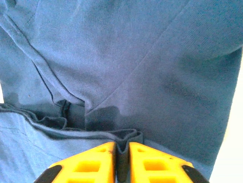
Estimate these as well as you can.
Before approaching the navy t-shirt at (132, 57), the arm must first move 0.007 metres to the right and 0.051 metres up.
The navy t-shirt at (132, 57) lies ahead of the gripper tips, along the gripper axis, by 0.028 metres.
